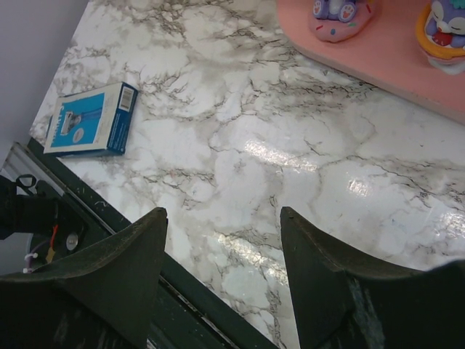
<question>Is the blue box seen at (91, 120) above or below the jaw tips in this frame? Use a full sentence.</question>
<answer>The blue box seen at (91, 120) appears above the jaw tips in the frame.</answer>
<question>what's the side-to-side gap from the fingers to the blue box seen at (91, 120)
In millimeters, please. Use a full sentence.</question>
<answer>Relative to the jaws, the side-to-side position of the blue box seen at (91, 120) is 233 millimeters to the left.</answer>
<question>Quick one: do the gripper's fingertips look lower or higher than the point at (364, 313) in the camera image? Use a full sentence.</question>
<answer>The gripper's fingertips are higher in the camera image.</answer>
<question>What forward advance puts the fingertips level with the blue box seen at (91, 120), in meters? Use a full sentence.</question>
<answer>Along the gripper's pointing direction, the blue box seen at (91, 120) lies ahead of the fingertips by 0.300 meters.</answer>
